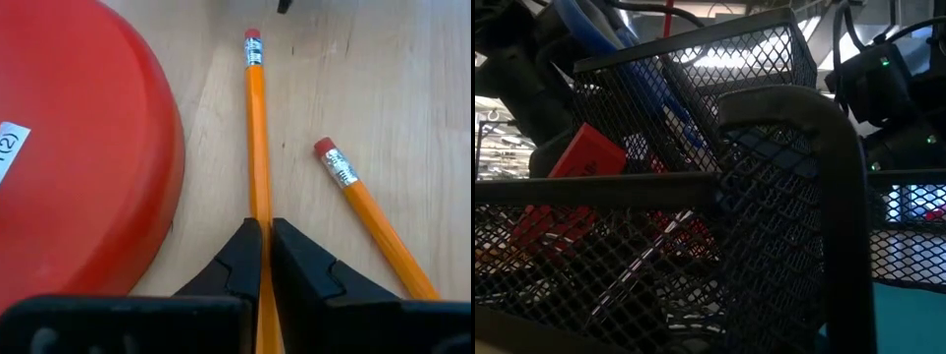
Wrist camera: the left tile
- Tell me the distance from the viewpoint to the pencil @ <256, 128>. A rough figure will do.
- 12 cm
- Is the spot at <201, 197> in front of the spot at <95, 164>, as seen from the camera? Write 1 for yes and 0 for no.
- 0
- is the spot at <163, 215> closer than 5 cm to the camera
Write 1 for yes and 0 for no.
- 0
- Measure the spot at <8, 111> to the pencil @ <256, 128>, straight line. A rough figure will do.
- 8 cm
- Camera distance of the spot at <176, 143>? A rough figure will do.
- 12 cm
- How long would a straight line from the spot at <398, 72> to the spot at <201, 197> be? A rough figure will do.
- 10 cm
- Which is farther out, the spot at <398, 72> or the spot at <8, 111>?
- the spot at <398, 72>
